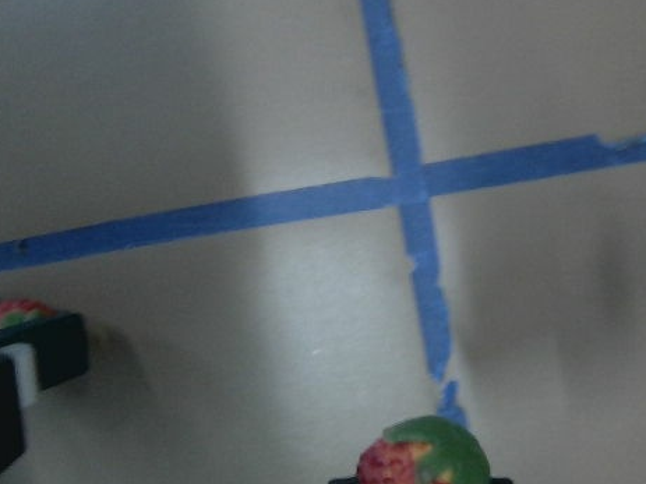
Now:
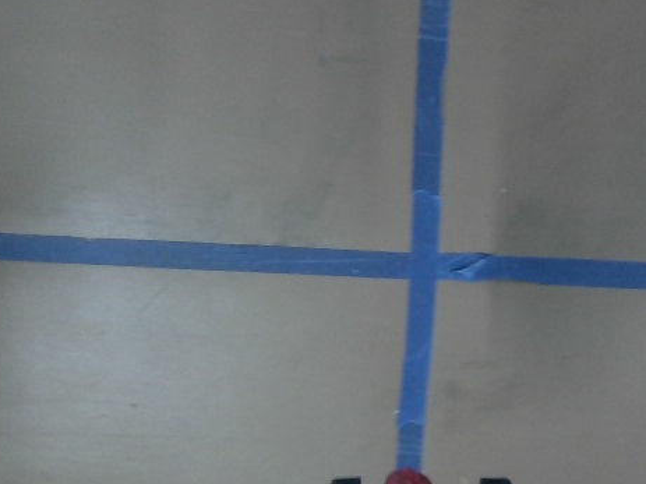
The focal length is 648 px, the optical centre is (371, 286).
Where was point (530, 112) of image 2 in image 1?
out of view
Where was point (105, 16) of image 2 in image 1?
out of view
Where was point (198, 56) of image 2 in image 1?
out of view
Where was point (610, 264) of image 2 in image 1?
out of view
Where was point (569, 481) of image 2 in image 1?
out of view
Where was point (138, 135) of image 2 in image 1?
out of view
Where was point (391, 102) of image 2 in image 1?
out of view
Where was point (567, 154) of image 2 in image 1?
out of view
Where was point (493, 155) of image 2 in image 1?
out of view
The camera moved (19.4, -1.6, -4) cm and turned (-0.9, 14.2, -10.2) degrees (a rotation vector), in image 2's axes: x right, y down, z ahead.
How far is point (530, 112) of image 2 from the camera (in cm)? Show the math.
In image 1: out of view, so can't triangulate
Depth ≈ 21.9 cm
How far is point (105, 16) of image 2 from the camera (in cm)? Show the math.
In image 1: out of view, so can't triangulate
Depth ≈ 21.1 cm
